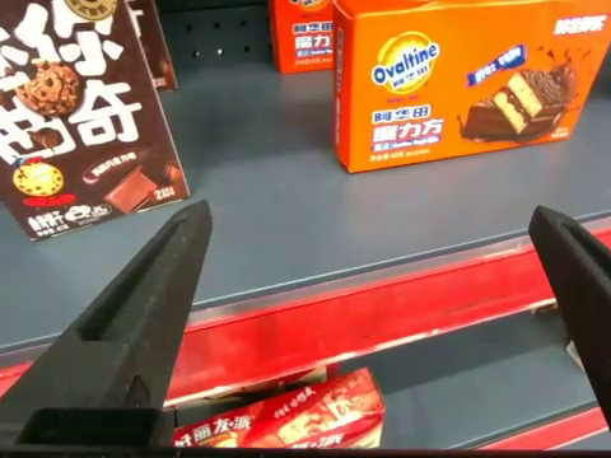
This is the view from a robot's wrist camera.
How far off is pixel (213,152) from whoever took this picture?

Approximately 316 millimetres.

Is the orange box at (467,83) at less than 380 millimetres from the camera? (yes/no)

yes

Hey, which is nearer the camera, pixel (276,150) or pixel (457,214)?

Pretty sure it's pixel (457,214).

Range to pixel (528,281)?

Its depth is about 241 millimetres.

How far apart, point to point, are pixel (528,281) and pixel (457,214)?

Roughly 59 millimetres.

Based on this photo, what's the distance between pixel (308,243) and pixel (213,152)?

My estimate is 119 millimetres.

Depth to pixel (293,294), please.

It's 219 millimetres away.

